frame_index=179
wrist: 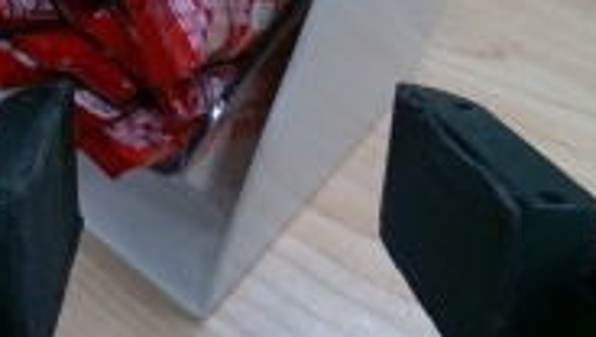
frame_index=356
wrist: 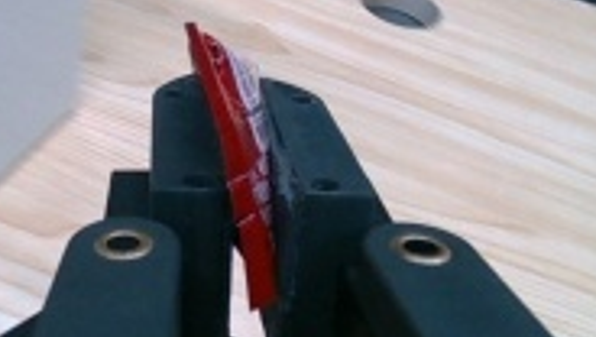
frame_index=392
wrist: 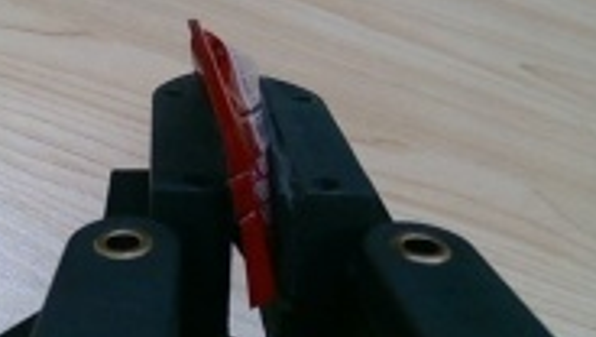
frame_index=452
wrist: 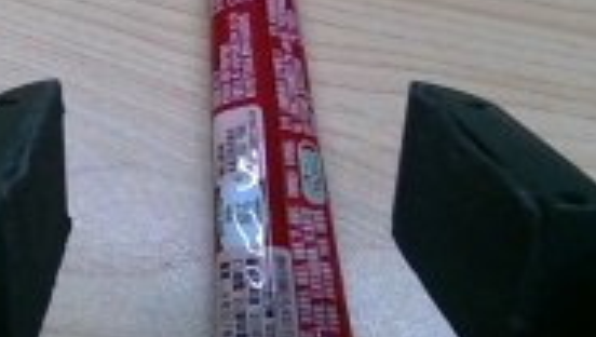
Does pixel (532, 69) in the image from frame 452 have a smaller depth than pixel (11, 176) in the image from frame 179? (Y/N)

N

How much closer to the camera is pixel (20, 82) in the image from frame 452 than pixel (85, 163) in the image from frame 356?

13.3 cm

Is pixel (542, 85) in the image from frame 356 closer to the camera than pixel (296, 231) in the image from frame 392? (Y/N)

N

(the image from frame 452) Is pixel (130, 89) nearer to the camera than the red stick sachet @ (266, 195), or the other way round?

The red stick sachet @ (266, 195)

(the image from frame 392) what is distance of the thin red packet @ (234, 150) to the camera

9.0 cm

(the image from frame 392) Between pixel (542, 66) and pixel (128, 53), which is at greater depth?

Pixel (542, 66)

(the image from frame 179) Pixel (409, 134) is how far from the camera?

10.2 cm

